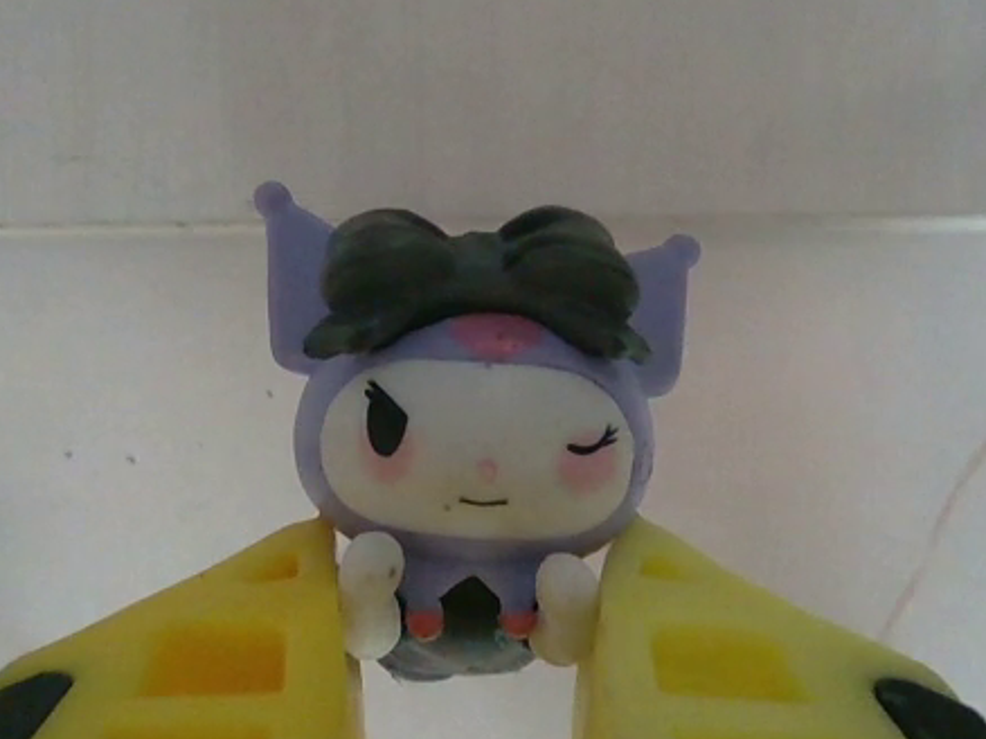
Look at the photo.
The purple figurine at (487, 370) is roughly 3 centimeters across.
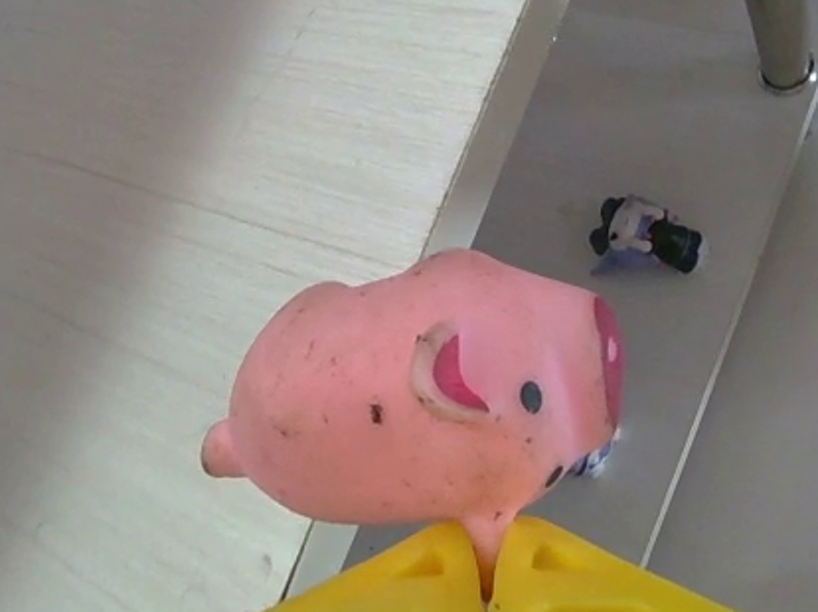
The pink pig at (433, 391) is roughly 4 centimeters across.
